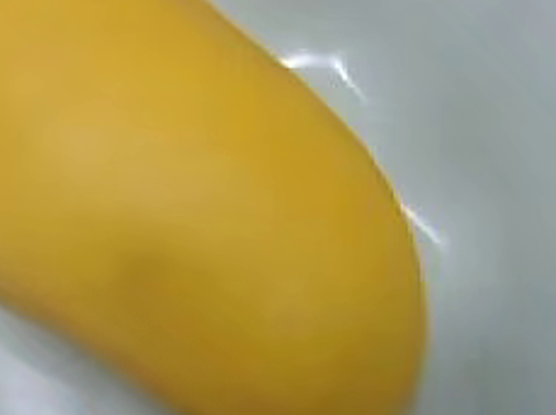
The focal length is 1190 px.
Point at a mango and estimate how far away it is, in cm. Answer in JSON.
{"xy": [117, 168], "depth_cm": 18.4}
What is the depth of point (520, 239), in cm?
21.5
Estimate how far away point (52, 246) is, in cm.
18.4
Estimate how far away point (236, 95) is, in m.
0.194
